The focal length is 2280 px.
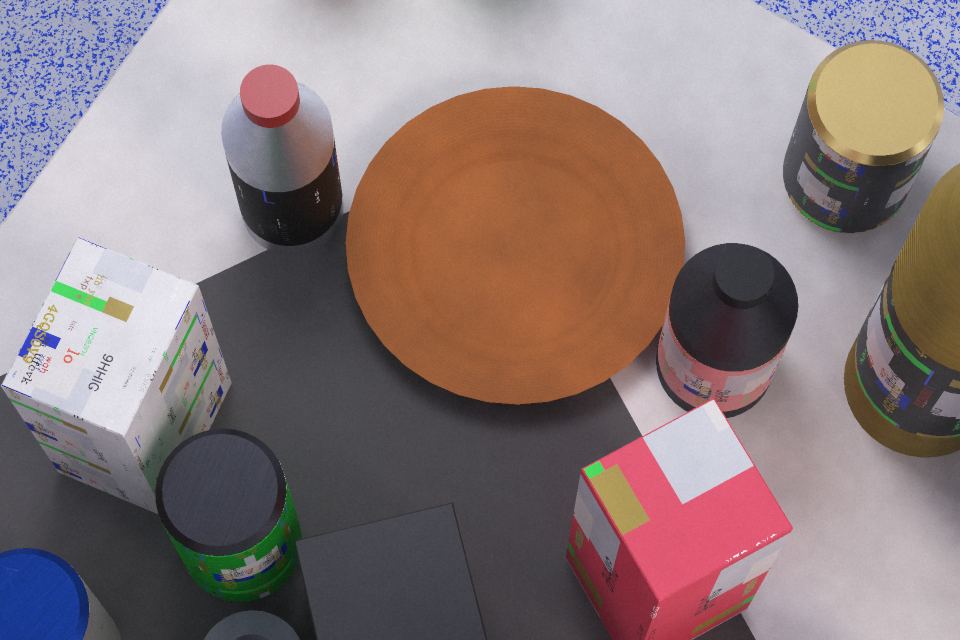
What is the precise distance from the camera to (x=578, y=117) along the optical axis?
132.5 cm

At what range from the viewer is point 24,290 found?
1306 mm

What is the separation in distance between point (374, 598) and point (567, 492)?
0.526 ft

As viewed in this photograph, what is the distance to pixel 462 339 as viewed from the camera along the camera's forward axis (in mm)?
1289

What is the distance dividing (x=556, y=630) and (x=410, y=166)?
0.28 m

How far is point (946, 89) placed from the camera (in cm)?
234.4

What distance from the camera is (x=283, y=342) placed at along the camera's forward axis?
1296 millimetres

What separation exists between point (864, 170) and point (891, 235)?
10.3 cm

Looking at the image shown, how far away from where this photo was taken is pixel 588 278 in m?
1.30

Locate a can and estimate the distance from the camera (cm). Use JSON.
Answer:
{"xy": [862, 135], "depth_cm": 121.9}

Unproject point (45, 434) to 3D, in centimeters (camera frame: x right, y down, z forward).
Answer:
(-22.6, 5.9, 118.3)

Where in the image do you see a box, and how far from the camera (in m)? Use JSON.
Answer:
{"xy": [674, 530], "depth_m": 1.065}

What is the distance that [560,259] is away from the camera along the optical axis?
51.51 inches

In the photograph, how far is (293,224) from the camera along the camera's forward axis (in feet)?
4.16

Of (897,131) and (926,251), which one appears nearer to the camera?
(926,251)

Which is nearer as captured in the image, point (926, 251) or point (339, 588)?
point (926, 251)

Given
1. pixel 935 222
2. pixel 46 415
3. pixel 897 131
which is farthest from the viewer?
pixel 897 131

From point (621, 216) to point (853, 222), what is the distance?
0.434ft

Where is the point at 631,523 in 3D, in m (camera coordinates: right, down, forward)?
(0.071, 0.095, 1.066)
